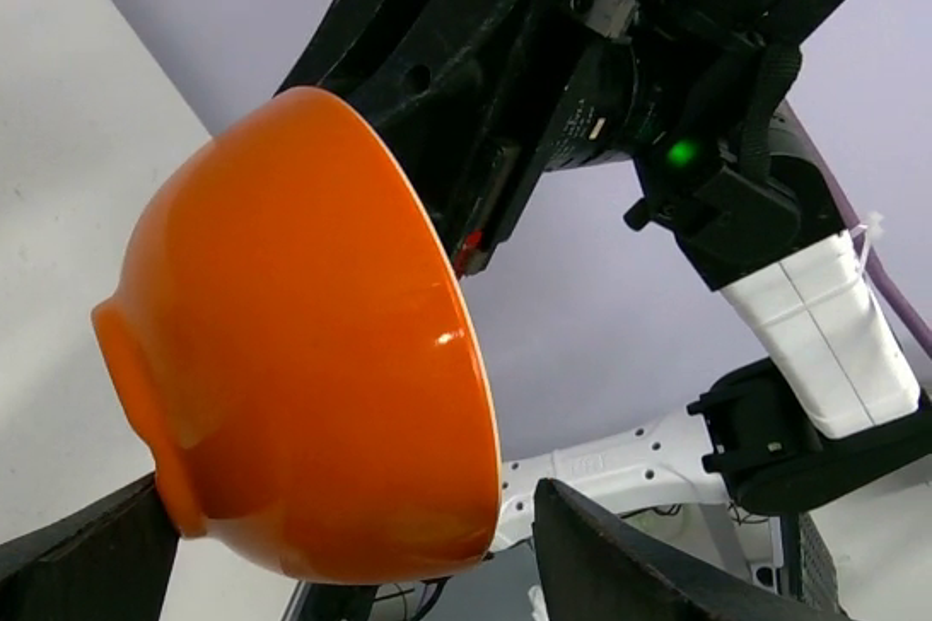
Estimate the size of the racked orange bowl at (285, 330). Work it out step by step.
Physical span ≈ 9.1 cm
Edge pixels: (209, 144), (384, 581)
Span in the image = √((384 - 209)² + (581 - 144)²) = 471 px
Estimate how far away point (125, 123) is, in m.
0.60
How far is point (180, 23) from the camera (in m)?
0.67
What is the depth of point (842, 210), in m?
0.28
